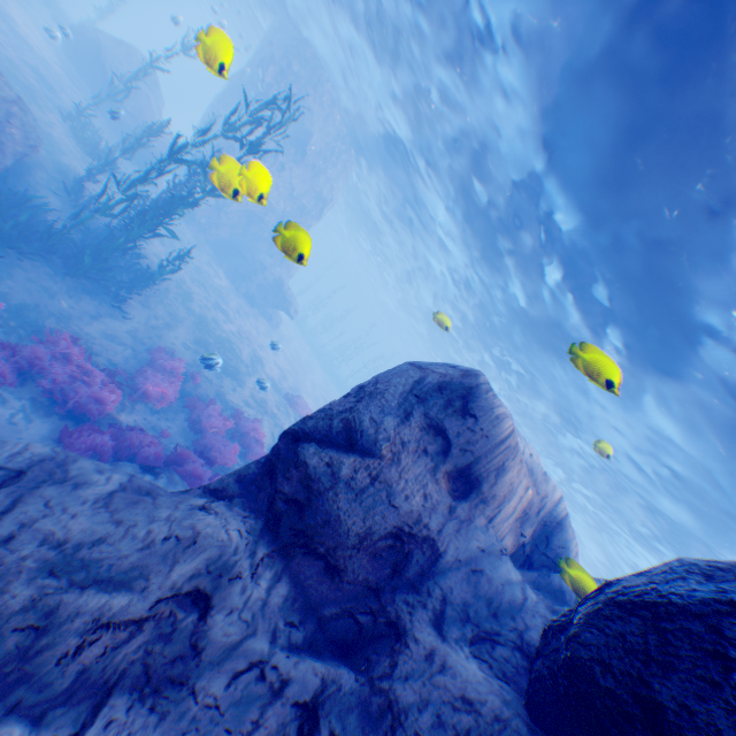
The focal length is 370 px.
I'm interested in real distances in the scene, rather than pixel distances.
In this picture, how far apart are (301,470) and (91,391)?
24.3 ft

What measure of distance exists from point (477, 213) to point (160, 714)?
17807 mm

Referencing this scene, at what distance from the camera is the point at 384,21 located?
1408 cm

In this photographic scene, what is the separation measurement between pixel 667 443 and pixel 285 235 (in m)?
16.0

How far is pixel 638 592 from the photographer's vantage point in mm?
3174

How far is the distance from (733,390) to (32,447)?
1498 centimetres

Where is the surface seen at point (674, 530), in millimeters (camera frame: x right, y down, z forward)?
(14587, 7745, 17516)

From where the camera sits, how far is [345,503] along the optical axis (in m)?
4.59

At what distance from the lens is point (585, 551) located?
37594 mm

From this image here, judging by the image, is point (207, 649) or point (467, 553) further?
point (467, 553)

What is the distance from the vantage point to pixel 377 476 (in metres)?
4.80

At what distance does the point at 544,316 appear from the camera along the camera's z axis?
1653 cm

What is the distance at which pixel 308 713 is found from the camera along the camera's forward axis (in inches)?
146

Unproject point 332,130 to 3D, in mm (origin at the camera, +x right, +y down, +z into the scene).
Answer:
(-2480, -16788, 26016)

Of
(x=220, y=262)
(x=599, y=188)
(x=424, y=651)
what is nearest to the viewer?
(x=424, y=651)

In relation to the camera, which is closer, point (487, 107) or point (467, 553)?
point (467, 553)

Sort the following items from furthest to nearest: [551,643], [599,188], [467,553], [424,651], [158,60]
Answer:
[158,60]
[599,188]
[467,553]
[424,651]
[551,643]

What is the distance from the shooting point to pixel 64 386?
8625 mm

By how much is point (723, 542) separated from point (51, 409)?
2263cm

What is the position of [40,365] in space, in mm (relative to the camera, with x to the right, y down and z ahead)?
(-7404, -65, 8328)

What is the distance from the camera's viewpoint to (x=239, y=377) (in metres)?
16.3

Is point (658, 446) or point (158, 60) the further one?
point (158, 60)

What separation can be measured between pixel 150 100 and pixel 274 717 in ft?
92.2
